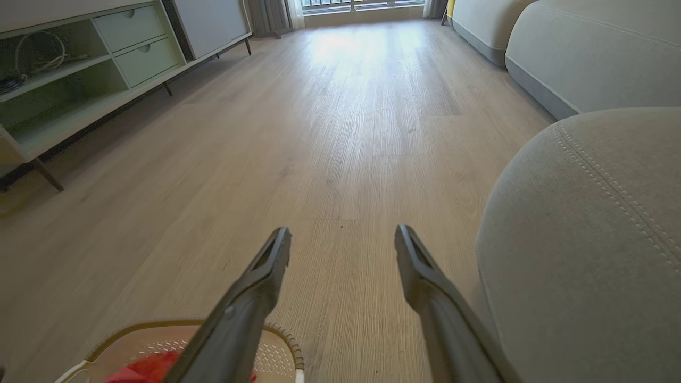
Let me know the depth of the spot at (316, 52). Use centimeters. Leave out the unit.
217.8

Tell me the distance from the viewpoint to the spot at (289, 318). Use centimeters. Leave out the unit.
50.4

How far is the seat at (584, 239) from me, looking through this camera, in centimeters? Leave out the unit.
21.1

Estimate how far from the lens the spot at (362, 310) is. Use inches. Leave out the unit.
19.8

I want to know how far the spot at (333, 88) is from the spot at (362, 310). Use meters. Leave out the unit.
1.266

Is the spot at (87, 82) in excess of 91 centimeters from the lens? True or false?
true

